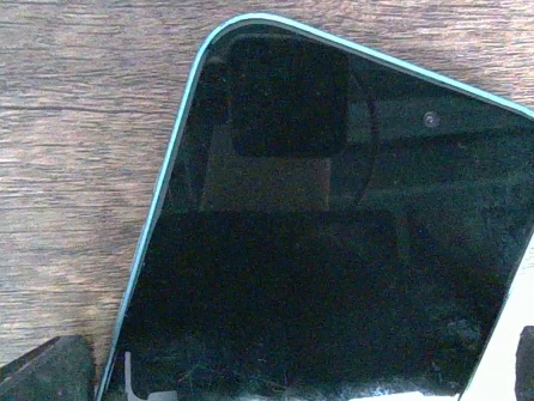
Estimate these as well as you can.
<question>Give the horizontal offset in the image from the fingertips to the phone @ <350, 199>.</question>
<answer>right by 0.9 cm</answer>
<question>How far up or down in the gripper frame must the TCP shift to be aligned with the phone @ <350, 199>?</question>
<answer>up by 3.2 cm</answer>
